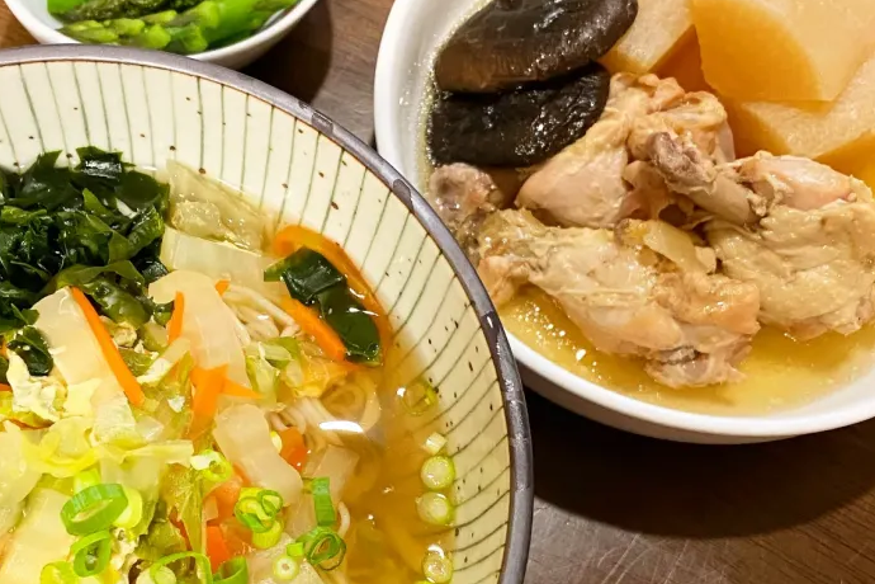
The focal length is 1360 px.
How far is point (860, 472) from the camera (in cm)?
36.5
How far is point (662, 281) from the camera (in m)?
0.359
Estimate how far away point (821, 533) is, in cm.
35.8
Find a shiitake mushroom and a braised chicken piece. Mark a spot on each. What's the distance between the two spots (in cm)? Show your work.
Shiitake mushroom: at (539, 28), depth ≈ 36.9 cm
Braised chicken piece: at (610, 279), depth ≈ 36.0 cm
Gap across the image ≈ 7.1 cm
Depth gap = 36.9 - 36.0 = 0.9 cm
Straight-line distance = √(gap across the image² + depth gap²) = √(7.1² + 0.9²) = 7.2 cm
